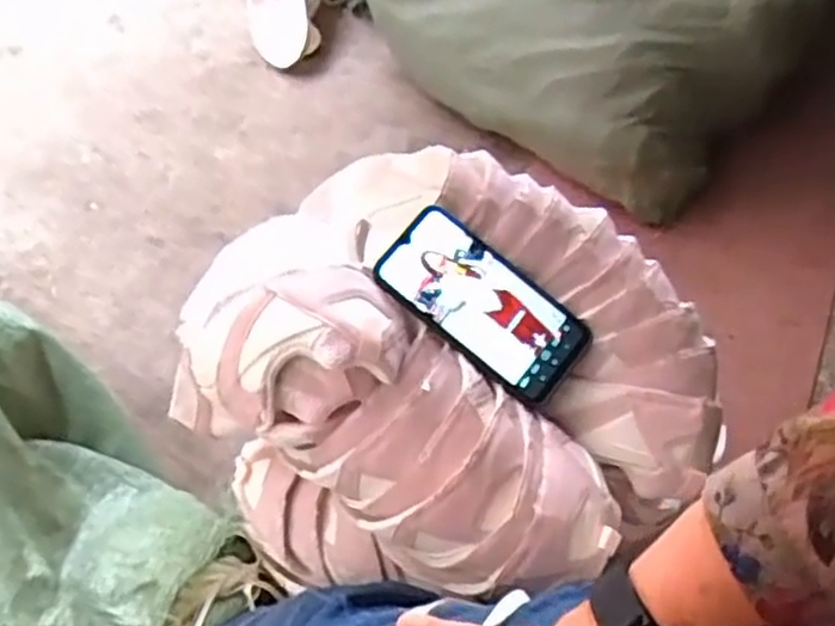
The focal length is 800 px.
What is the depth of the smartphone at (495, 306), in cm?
60.8
